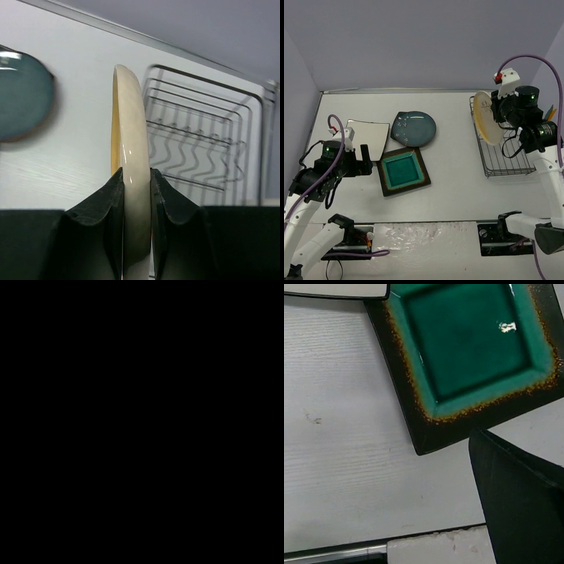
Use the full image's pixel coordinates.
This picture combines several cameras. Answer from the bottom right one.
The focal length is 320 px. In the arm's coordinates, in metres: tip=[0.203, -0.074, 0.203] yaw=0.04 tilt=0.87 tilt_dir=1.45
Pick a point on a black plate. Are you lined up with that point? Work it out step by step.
Black plate: at (471, 335)
Spot straight below the gripper: (345, 407)
Offset right in the picture ≈ 0.132 m
Offset up in the picture ≈ 0.078 m
Picture right, in the arm's axes = (cos(yaw), sin(yaw)) = (cos(0.04), sin(0.04)) = (0.999, 0.040)
Picture up, in the arm's axes = (-sin(yaw), cos(yaw)) = (-0.040, 0.999)
Move = offset right × picture right + offset up × picture up = 0.132 × (0.999, 0.040) + 0.078 × (-0.040, 0.999) = (0.129, 0.083) m
New position = tip + move = (0.203, -0.074) + (0.129, 0.083) = (0.332, 0.009) m
Distance to move = √(0.129² + 0.083²) = 0.153 m
Lined up (within 0.02 m)? 0.153 ≥ 0.02, so no
